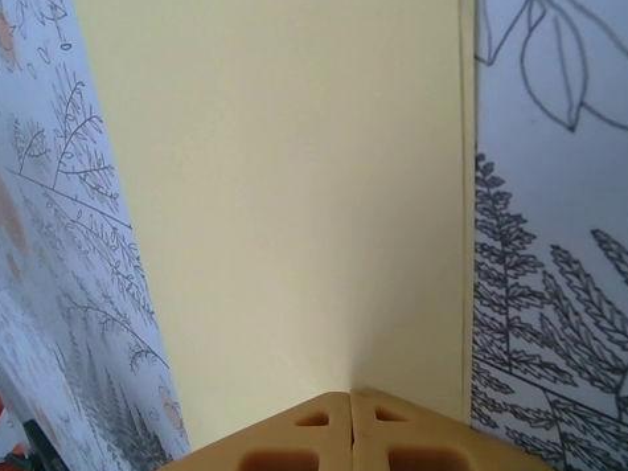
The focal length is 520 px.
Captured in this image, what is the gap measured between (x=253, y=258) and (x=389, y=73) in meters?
0.05

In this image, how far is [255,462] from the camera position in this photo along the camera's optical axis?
0.07 meters

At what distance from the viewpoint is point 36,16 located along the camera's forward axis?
14.6 centimetres

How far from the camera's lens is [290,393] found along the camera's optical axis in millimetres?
112

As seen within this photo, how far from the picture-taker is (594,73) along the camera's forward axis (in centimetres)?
4.6

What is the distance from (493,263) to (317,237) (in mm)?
32

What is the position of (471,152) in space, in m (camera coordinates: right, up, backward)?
(0.018, 0.009, -0.058)

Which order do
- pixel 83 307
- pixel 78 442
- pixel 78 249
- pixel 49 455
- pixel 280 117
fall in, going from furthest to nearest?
1. pixel 49 455
2. pixel 78 442
3. pixel 83 307
4. pixel 78 249
5. pixel 280 117

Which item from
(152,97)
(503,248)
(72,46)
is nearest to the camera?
(503,248)

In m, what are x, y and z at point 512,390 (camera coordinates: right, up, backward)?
(0.026, -0.020, -0.066)

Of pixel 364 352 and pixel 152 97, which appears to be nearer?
pixel 364 352

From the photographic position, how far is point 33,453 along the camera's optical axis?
0.52m

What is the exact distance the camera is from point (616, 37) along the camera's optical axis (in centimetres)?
4.3

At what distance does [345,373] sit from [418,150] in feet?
0.15

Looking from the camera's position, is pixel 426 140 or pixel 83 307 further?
pixel 83 307

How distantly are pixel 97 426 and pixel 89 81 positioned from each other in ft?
0.72

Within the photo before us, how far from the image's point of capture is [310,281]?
9.1cm

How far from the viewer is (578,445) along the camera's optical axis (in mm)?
61

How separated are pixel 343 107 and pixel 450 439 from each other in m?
0.05

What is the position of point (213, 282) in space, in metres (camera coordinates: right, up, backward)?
(-0.023, -0.011, -0.121)

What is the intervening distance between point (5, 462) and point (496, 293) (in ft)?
2.88

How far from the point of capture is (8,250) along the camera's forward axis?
30.3 cm

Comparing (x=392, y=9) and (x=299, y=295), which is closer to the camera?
(x=392, y=9)
